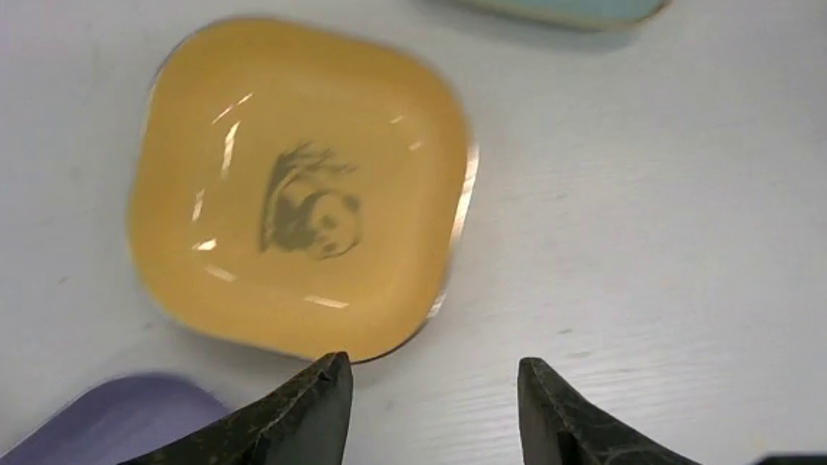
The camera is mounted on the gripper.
How much more must the gripper move forward for its fingers to be level with the yellow plate at pixel (307, 167)? [cm]
Answer:
14.9 cm.
Do I correct left or right to get aligned with the yellow plate at pixel (307, 167)?
Answer:
Left.
